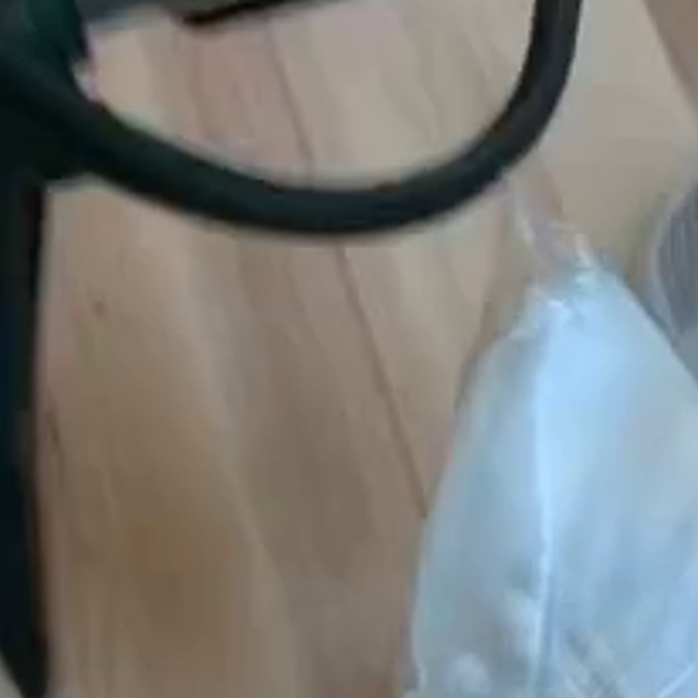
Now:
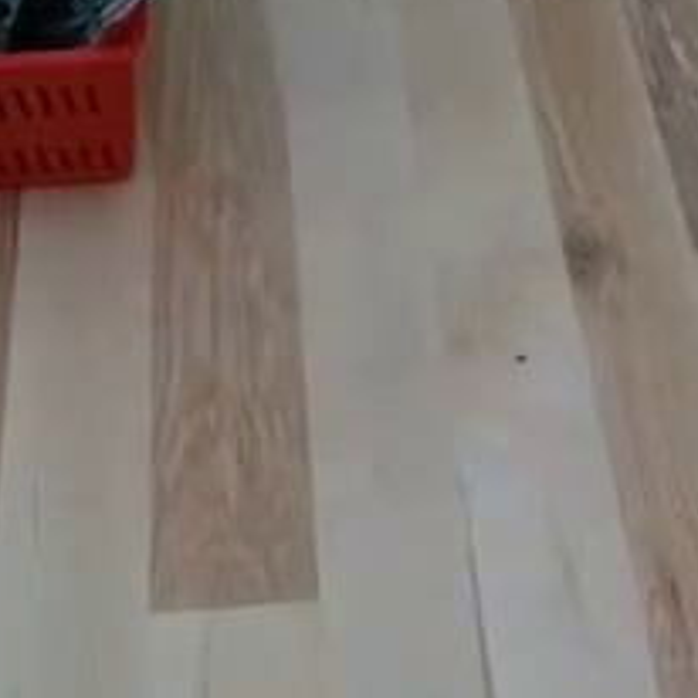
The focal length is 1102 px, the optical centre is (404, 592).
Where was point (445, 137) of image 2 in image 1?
out of view
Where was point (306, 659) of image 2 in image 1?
out of view
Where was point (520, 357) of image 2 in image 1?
out of view
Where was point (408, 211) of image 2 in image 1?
out of view
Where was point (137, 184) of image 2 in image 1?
out of view
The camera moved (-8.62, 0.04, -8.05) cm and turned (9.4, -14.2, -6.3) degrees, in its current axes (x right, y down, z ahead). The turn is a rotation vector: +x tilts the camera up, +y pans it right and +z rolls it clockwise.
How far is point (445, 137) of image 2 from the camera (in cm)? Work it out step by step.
Match in image 1: out of view, so can't triangulate
Estimated depth ≈ 38.4 cm
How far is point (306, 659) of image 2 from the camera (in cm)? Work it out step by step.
Match in image 1: out of view, so can't triangulate
Estimated depth ≈ 29.4 cm
